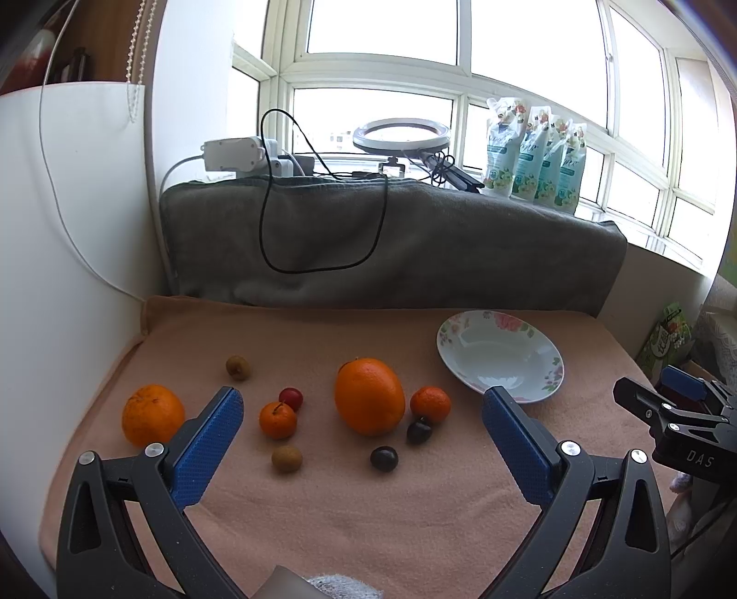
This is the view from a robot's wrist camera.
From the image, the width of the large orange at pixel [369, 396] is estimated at 6 cm.
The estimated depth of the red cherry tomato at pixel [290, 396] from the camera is 27 cm.
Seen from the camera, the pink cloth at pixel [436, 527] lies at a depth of 17 cm.
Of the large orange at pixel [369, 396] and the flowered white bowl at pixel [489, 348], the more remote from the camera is the flowered white bowl.
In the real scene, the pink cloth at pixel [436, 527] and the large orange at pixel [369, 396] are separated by 13 cm, point to point.
